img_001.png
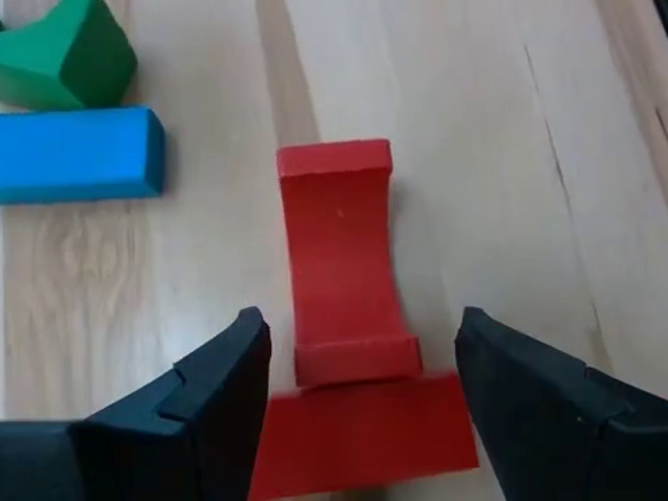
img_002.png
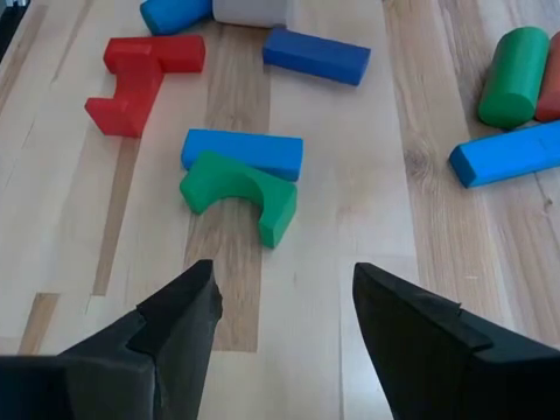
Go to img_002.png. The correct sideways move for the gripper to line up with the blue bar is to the right.
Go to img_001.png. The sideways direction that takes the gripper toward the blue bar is left.
